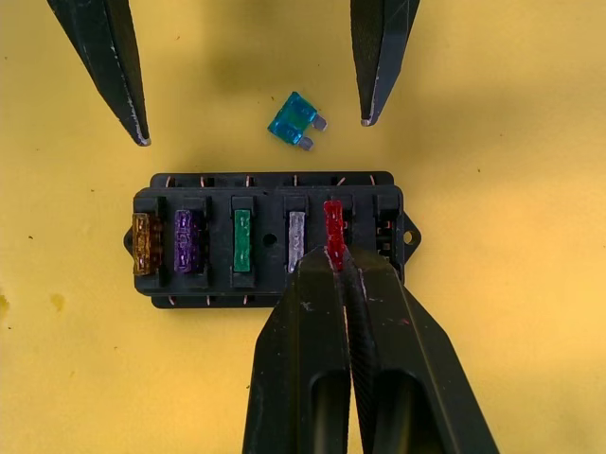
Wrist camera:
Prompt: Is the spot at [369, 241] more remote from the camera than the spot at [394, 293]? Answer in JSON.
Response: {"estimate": true}

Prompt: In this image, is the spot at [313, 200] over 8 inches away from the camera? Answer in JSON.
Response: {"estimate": false}

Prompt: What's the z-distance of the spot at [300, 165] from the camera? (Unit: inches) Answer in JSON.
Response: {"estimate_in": 6.1}

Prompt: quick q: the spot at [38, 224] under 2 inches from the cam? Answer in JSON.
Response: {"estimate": false}

